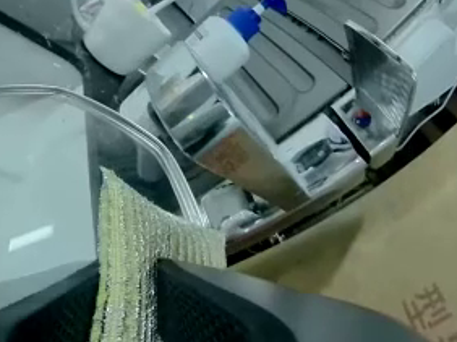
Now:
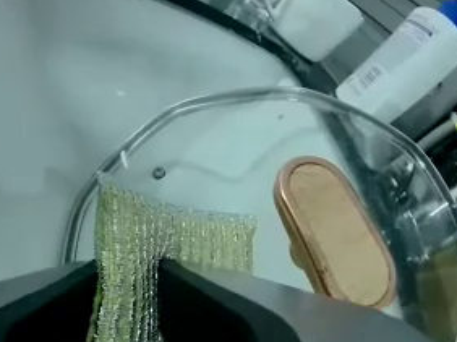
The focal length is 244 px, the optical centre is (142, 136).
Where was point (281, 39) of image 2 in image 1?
[84, 49]
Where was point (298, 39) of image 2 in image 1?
[99, 50]
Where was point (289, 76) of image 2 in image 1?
[80, 83]
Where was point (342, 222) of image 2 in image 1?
out of view
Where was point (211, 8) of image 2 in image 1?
out of view
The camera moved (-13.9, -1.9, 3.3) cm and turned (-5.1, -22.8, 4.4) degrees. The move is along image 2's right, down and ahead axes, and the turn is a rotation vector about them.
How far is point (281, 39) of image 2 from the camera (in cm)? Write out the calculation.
Same point in image 1: (84, 49)
Lens distortion: too large to triangulate
Depth by eye ≈ 28.0 cm
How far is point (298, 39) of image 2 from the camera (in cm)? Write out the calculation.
Same point in image 1: (99, 50)
Lens distortion: too large to triangulate
Depth by eye ≈ 26.5 cm
